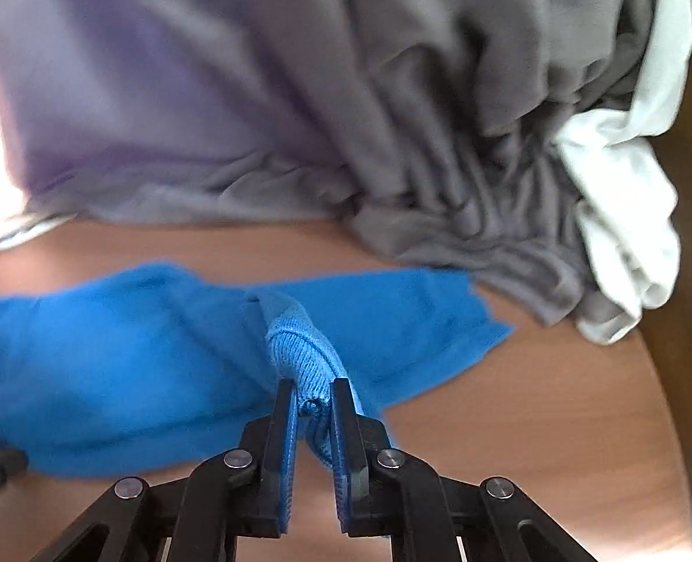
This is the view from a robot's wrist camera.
### If I'm looking through this camera, how far away is the surface at [381, 70]?
A. 9.3cm
B. 20.3cm
B

### please estimate depth for the surface at [568, 254]
A. 47.0cm
B. 25.5cm
B

### For my depth test, please say which of the surface at [269, 222] and the surface at [340, 321] is the farther object.
A. the surface at [340, 321]
B. the surface at [269, 222]
B

